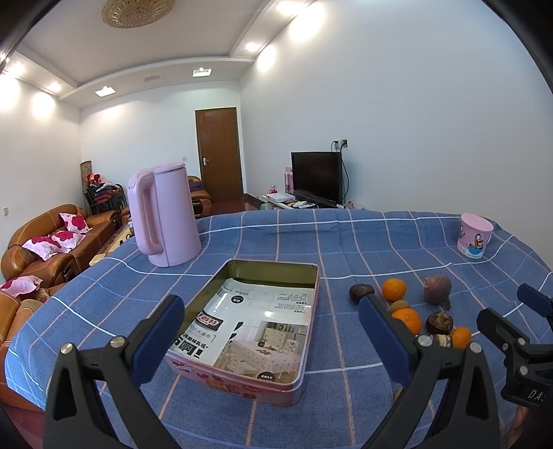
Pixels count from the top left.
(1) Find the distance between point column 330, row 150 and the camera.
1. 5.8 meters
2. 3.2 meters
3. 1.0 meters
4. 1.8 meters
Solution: 4.
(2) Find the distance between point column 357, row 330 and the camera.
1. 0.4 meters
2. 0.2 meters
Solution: 2.
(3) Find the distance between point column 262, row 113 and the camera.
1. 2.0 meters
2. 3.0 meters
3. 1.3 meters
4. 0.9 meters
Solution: 2.
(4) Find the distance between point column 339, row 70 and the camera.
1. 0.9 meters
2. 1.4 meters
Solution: 2.
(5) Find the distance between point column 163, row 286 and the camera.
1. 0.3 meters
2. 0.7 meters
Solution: 1.
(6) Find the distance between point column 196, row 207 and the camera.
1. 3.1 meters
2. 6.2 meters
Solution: 1.
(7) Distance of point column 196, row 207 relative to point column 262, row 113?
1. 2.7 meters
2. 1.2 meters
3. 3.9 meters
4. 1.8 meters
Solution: 4.
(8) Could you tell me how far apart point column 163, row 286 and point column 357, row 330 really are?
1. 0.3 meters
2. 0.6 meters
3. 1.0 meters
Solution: 1.
